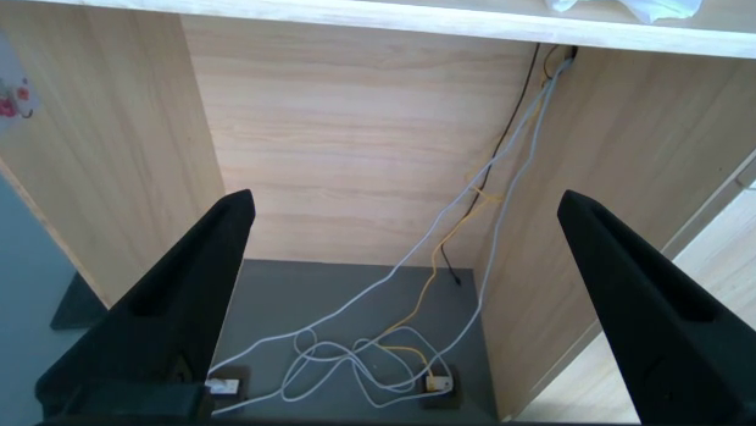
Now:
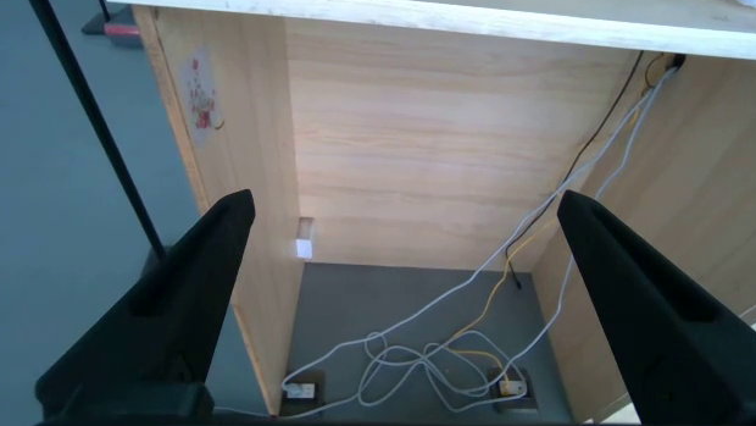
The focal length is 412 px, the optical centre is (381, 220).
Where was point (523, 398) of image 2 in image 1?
[449, 394]
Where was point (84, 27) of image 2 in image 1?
hidden
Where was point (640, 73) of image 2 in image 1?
[540, 65]
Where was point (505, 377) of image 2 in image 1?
[429, 372]
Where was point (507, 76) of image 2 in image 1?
[410, 69]
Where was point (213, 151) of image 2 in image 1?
[27, 137]
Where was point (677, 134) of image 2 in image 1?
[571, 125]
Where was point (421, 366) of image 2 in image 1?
[348, 362]
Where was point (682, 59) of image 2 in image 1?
[575, 50]
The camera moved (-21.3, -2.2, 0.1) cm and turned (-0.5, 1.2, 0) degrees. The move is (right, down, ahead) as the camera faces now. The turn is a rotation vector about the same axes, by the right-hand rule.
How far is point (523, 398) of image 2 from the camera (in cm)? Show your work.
Match in image 1: (449, 394)
Lens distortion: small
Corrected for the turn = (449, 394) rotated by (0.5, -1.2, 0) degrees = (440, 389)
Disparity in x = 440 - 523 = -83 px
Pixels from centre = 440 - 381 = 59 px
Depth = (focal length × move right - pixels from centre × move ahead) / disparity = (412 × (-21.3) - 59 × 0.1) / (-83) = (-8775.6 - 5.9) / (-83) = -8781.5 / (-83) = 105.8 cm
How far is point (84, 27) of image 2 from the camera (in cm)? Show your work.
Match in image 1: hidden, so can't triangulate
Depth by eye ≈ 190.3 cm
